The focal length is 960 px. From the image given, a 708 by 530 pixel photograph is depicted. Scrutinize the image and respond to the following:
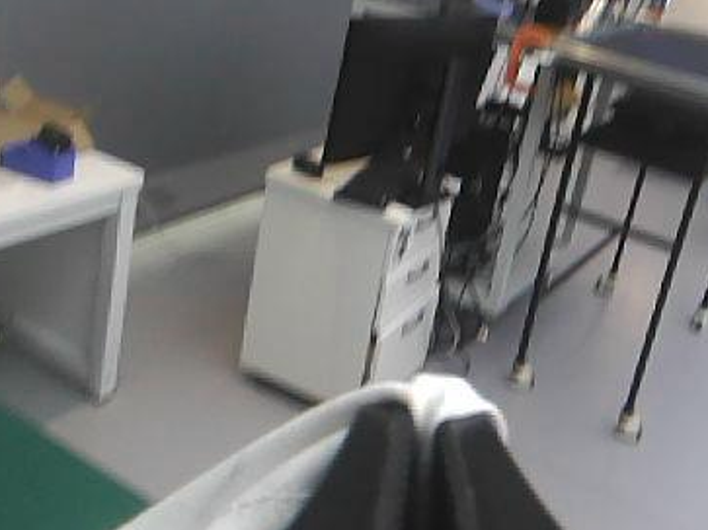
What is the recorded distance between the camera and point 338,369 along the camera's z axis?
2.772 m

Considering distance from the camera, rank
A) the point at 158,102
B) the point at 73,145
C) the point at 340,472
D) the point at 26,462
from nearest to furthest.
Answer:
the point at 340,472 → the point at 26,462 → the point at 73,145 → the point at 158,102

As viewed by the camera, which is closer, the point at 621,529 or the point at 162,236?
the point at 621,529

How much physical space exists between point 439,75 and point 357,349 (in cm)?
80.2

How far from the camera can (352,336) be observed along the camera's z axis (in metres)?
2.712

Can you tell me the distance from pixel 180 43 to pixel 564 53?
4.363ft

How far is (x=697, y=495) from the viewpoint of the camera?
2.805m

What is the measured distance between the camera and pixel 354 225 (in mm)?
2603

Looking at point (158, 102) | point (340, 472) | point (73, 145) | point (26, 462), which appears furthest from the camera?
point (158, 102)

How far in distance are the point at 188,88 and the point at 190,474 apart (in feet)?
4.996

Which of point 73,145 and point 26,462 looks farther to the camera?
point 73,145

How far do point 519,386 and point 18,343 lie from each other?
61.81 inches

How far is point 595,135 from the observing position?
321.8 centimetres

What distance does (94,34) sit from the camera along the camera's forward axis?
300.5cm

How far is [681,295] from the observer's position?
4.170 meters

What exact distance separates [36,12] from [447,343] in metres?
1.683

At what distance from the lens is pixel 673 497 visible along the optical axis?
9.111ft

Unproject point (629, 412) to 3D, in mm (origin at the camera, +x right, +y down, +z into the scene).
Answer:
(889, 476, 3101)

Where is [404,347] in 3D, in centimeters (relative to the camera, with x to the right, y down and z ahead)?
(15.3, 24.9, 290.7)

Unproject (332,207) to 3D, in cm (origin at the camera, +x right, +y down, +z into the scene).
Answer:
(-5.8, -15.7, 261.7)

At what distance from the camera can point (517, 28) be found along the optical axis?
2.919m

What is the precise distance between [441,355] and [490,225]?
1.619 ft

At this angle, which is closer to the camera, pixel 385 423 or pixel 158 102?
pixel 385 423
